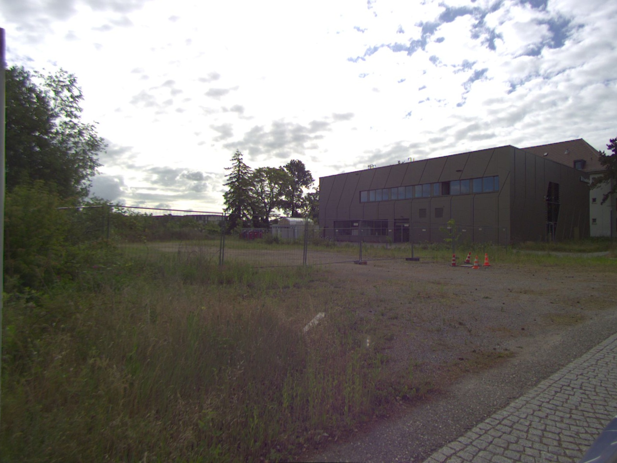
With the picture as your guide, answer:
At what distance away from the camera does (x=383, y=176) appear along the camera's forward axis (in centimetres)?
5080

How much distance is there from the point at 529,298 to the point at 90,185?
48.0 feet

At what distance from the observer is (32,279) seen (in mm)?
6788

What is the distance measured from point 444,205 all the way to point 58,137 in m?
38.8

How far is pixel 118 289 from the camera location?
7.19 metres

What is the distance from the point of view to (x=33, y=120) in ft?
36.3

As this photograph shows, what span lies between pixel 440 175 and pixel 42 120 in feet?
132

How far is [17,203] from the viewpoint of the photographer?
7.50m

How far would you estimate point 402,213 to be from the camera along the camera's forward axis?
159 ft

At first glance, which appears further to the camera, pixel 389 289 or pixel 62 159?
pixel 62 159

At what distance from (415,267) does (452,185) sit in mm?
33440

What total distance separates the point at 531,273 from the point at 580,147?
73.7m

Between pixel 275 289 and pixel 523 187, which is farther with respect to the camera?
pixel 523 187

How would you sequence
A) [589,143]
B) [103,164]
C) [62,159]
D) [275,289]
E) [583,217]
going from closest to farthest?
[275,289] < [62,159] < [103,164] < [583,217] < [589,143]

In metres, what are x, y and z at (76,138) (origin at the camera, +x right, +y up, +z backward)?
(-7.86, 3.05, -13.22)

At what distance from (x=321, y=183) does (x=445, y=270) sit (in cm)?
4704

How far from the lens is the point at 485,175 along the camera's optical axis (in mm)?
40148

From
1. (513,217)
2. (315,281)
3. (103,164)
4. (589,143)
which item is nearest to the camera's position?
(315,281)

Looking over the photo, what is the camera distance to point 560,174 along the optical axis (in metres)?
46.6

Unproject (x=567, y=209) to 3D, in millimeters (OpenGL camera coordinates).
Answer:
(33187, 2703, -48124)

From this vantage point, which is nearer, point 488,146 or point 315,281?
point 315,281

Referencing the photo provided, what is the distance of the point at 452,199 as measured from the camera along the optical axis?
4294 centimetres

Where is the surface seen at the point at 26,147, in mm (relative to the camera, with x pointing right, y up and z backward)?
(-7737, 2229, -10714)
